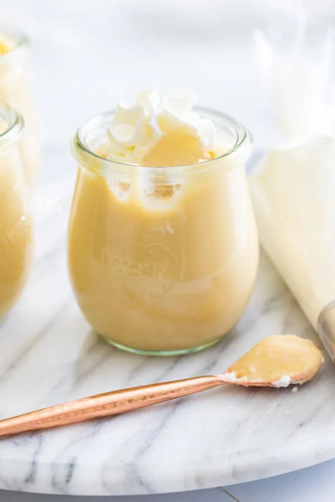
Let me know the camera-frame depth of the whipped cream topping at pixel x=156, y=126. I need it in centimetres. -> Close to 43.3 centimetres.
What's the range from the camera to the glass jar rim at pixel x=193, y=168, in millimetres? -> It's 422 millimetres away.
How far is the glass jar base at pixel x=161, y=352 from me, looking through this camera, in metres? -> Close to 0.456 metres.
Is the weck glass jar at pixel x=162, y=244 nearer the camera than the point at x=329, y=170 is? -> Yes
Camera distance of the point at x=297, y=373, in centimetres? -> It's roughly 43.2 centimetres from the lens.
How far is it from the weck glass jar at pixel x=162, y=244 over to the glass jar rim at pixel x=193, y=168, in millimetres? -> About 31 millimetres, straight-line.
